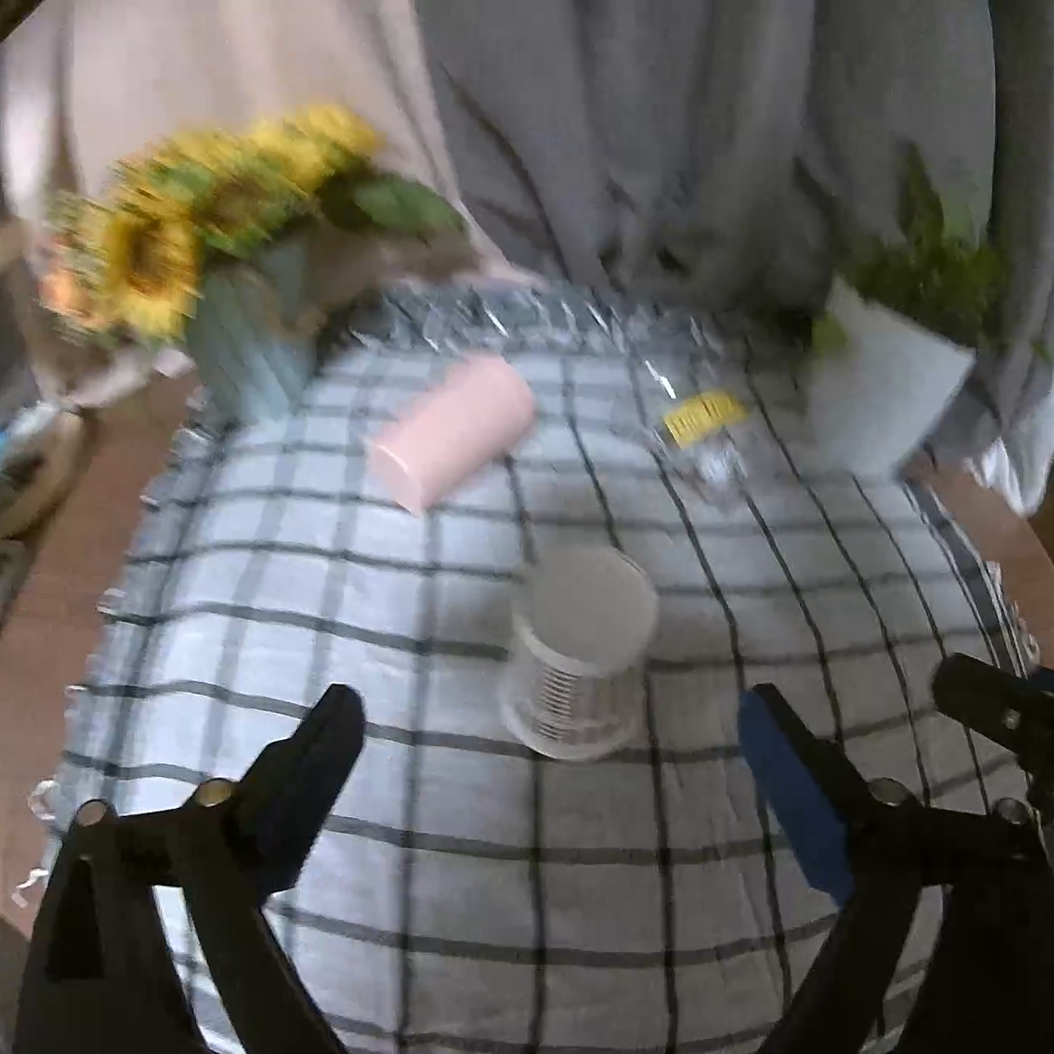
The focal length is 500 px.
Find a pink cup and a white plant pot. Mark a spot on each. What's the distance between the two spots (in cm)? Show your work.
Pink cup: at (477, 413), depth ≈ 32.0 cm
White plant pot: at (875, 395), depth ≈ 33.5 cm
Offset across the image ≈ 31.8 cm
Depth offset = 33.5 - 32.0 = 1.5 cm
Straight-line distance = sqrt(offset across the image^2 + depth offset^2) = sqrt(31.8^2 + 1.5^2) = 31.8 cm
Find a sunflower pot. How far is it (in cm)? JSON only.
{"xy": [251, 332], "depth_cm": 31.7}
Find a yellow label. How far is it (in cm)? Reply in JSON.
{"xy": [712, 410], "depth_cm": 31.6}
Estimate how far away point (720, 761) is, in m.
0.236
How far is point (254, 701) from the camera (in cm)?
23.8
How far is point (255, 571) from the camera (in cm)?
29.1
